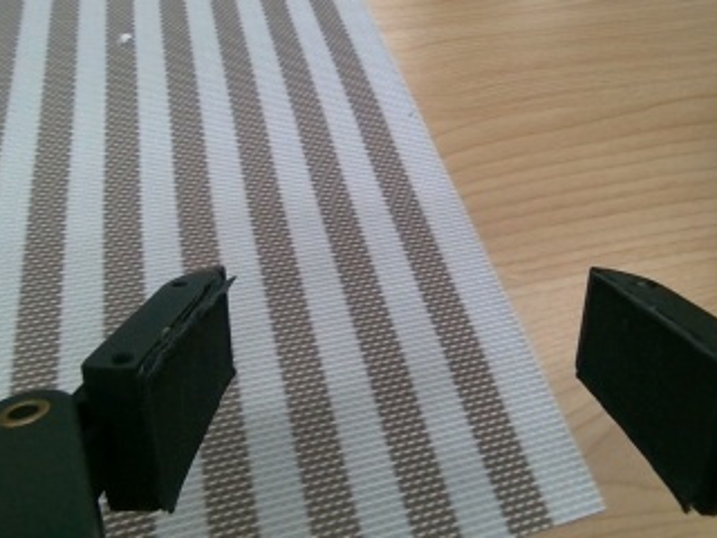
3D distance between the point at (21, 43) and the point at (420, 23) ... 169 mm.
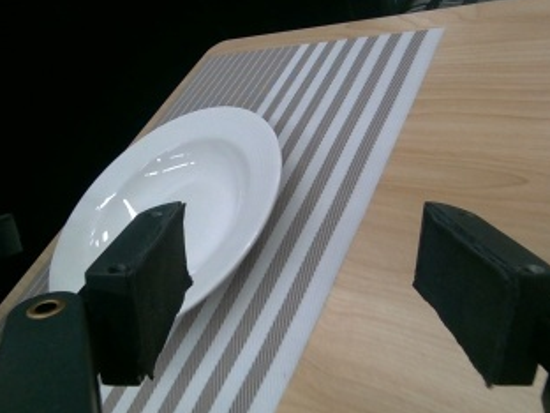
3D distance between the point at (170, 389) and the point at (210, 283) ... 74 mm.
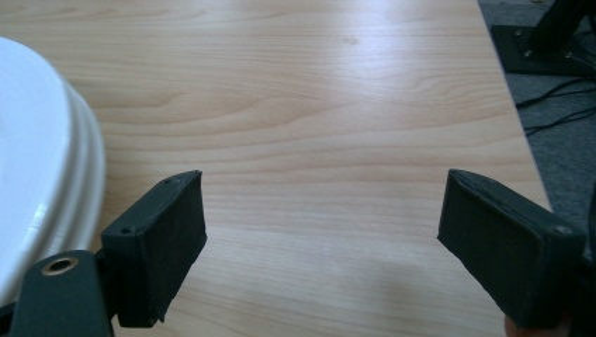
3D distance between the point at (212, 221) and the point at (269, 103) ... 80 mm.
